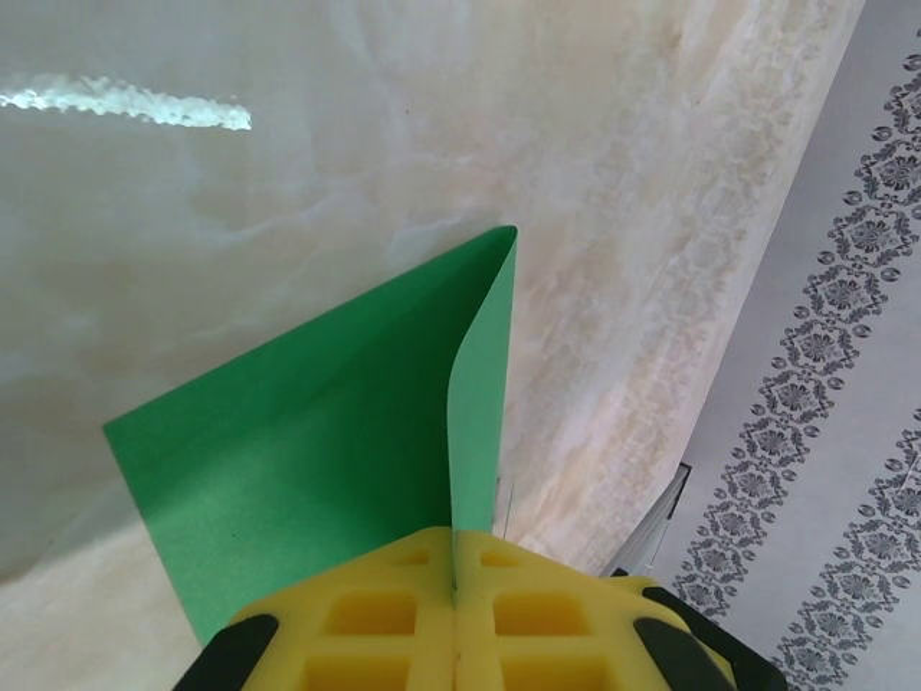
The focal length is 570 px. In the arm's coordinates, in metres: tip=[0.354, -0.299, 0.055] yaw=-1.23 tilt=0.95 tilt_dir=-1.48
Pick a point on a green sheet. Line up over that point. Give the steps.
Green sheet: pixel (304, 434)
Going straight down, the gripper lands at: (310, 459)
Error right in the image: about 0.000 m
Error up in the image: about 0.006 m
Image right, in the arm's axes = (cos(yaw), sin(yaw)) = (cos(-1.23), sin(-1.23)) = (0.334, -0.942)
Image up, in the arm's axes = (-sin(yaw), cos(yaw)) = (0.942, 0.334)
Move = error right * image right + error up * image up = 0.000 * (0.334, -0.942) + 0.006 * (0.942, 0.334) = (0.006, 0.002) m
Goal = tip + move = (0.354, -0.299) + (0.006, 0.002) = (0.360, -0.297) m
Distance to move = sqrt(0.006^2 + 0.002^2) = 0.006 m
Lined up already (within 0.02 m)? 0.006 < 0.02, so yes
